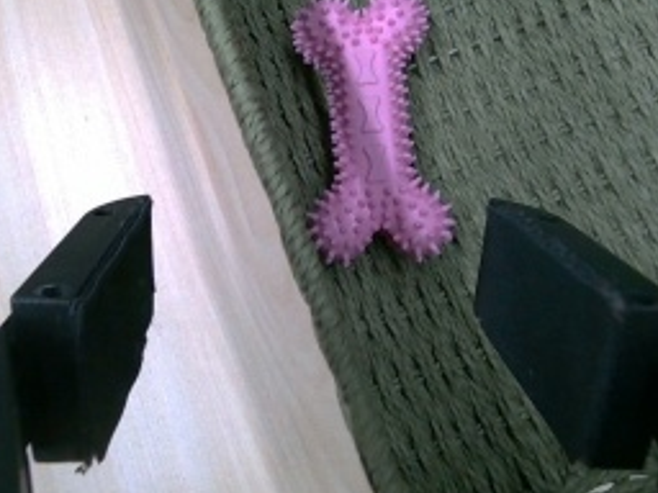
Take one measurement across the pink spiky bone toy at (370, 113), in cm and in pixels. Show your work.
Actual size ~ 9.6 cm
Edge pixels: (361, 7), (382, 232)
Size in pixels = sqrt((382 - 361)**2 + (232 - 7)**2) = 226 px
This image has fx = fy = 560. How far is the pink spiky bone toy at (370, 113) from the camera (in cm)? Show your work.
Depth = focal length * actual size / size in pixels = 560 * 9.6 / 226 = 23.8 cm
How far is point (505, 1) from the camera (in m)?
0.259
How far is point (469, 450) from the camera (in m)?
0.229
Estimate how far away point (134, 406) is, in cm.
25.2
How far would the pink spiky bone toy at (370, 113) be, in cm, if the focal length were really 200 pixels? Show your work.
Depth = focal length * actual size / size in pixels = 200 * 9.6 / 226 = 8.5 cm
